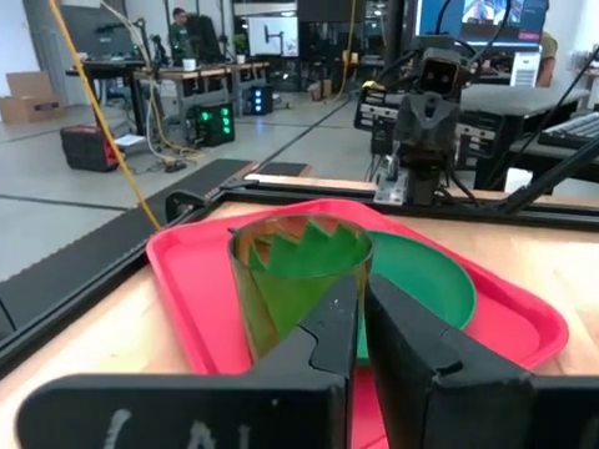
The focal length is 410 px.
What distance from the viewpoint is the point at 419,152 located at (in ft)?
2.13

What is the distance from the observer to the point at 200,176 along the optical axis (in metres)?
3.74

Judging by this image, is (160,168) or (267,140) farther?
(267,140)

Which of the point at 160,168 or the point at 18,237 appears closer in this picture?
the point at 18,237

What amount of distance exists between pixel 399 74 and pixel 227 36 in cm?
554.6

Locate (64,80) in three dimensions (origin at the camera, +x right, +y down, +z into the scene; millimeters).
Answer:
(-3040, -1869, 5397)

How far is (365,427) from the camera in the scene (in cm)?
30.8

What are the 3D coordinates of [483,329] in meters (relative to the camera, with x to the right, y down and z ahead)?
(0.192, 0.110, 0.407)

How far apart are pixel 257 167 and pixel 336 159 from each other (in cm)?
78.1

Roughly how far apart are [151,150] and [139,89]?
28.06 inches

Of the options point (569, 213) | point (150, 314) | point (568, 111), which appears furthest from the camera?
point (568, 111)

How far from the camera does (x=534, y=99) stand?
102.7 cm

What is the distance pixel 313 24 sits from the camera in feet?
18.05

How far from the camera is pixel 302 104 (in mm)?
6379

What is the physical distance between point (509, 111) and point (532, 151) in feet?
0.36

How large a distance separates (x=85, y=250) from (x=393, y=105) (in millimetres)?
2414

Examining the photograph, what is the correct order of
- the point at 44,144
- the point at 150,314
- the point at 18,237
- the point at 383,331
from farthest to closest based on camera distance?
the point at 44,144, the point at 18,237, the point at 150,314, the point at 383,331

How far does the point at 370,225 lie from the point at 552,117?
694 mm

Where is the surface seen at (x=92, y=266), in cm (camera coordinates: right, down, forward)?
(-112.8, 23.0, 227.1)

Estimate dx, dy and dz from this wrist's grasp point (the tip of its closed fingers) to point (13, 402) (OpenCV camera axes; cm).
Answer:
(-25.3, 12.7, 23.5)

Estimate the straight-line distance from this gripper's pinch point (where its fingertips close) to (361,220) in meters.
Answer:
0.57

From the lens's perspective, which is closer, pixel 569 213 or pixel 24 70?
pixel 569 213

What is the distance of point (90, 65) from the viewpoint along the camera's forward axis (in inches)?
157.49

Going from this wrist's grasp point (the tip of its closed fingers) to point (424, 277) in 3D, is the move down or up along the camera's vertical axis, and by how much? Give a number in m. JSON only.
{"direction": "down", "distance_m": 0.043}

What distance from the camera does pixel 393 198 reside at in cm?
70.9

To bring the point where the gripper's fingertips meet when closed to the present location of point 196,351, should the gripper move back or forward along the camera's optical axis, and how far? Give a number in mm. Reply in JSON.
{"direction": "forward", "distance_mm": 261}

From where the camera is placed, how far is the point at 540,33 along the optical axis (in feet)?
4.32
